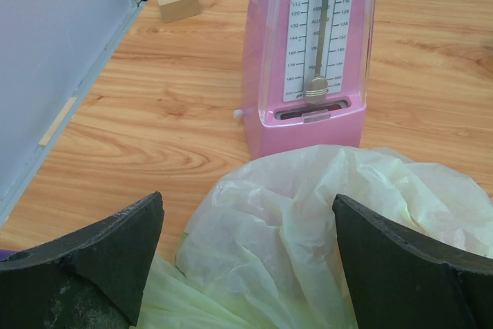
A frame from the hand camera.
Prompt: In image terms, is the pink metronome at pixel 312,73 left of the end effector? Yes or no?
Response: no

Prompt: How far the fingers are from the bag at pixel 298,225?
Response: Estimated at 28 mm.

Prompt: If the hand keeps moving straight where it points, how far until the fingertips are level with the pink metronome at pixel 312,73?
Response: 90 mm forward.

